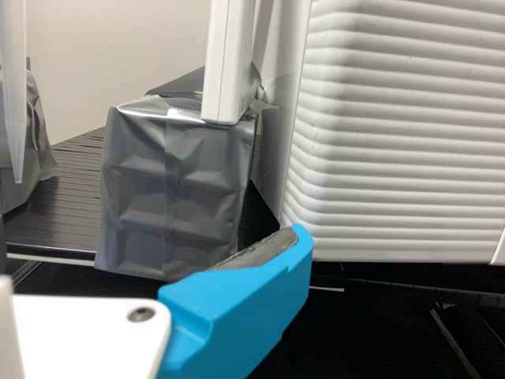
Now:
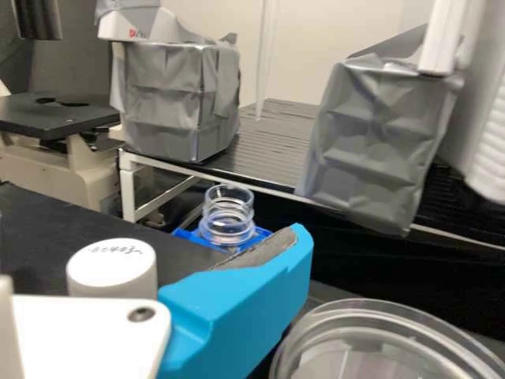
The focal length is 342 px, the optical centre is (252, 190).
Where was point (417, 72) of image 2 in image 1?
[203, 120]
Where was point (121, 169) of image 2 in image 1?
out of view
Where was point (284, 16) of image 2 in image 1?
[128, 29]
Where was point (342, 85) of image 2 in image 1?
[123, 135]
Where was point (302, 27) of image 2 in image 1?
[149, 42]
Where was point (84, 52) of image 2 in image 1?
out of view
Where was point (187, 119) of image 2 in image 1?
out of view
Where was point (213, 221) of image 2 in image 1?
out of view
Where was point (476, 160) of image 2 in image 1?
[284, 210]
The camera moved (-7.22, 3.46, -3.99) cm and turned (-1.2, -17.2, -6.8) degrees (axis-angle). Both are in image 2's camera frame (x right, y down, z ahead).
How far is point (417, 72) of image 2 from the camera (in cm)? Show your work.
Same point in image 1: (203, 120)
Lens distortion: small
With the camera's turn undone = (203, 120) rotated by (1.2, 17.2, 6.8) degrees = (315, 113)
Disparity in x = 315 - 417 = -102 px
Pixels from centre = 315 - 252 = 63 px
Depth = (focal length * move right - pixels from centre * move ahead) / disparity = (342 * (-7.22) - 63 * (-3.99)) / (-102) = (-2469.24 - (-251.37)) / (-102) = -2217.87 / (-102) = 21.7 cm
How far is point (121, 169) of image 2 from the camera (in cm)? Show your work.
Same point in image 1: out of view, so can't triangulate
Estimated depth ≈ 39.7 cm
